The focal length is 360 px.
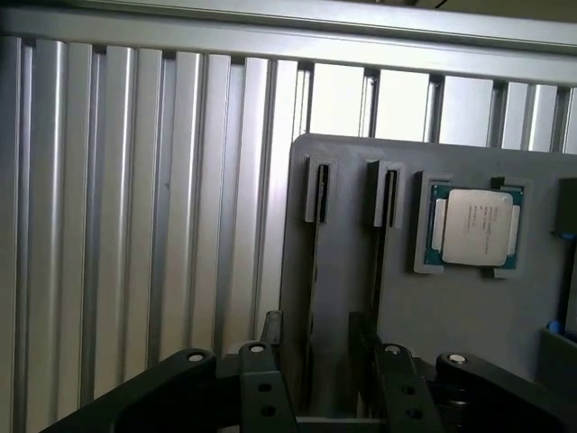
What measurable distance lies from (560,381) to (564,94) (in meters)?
0.172

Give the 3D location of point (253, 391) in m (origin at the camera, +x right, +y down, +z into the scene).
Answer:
(-0.008, 0.040, 0.082)

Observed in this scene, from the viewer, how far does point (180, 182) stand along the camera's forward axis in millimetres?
212

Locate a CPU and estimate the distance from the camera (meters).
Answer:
(475, 225), 0.197 meters

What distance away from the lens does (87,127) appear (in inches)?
8.16

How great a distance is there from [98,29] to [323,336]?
0.223 metres

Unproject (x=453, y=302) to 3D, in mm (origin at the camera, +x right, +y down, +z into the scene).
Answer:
(100, 49, 213)

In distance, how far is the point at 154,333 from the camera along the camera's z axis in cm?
21.7

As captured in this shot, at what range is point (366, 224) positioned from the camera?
209mm

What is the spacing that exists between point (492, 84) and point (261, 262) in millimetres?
178

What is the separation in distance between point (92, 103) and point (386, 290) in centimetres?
20.6

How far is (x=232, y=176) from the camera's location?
214 millimetres

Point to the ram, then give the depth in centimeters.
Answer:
(312, 271), 21.1 centimeters

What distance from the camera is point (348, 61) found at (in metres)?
0.209

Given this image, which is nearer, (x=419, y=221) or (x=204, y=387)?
(x=204, y=387)

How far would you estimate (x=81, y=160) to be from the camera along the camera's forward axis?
0.209 metres

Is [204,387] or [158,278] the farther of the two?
[158,278]

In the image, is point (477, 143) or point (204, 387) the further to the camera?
point (477, 143)

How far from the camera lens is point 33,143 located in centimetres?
20.7
